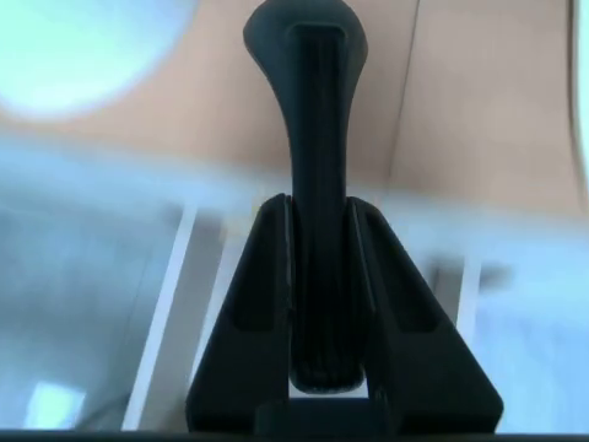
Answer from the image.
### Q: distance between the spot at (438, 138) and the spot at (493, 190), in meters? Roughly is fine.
0.04 meters

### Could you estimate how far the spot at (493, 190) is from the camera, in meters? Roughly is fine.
0.20 meters

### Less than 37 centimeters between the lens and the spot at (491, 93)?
yes

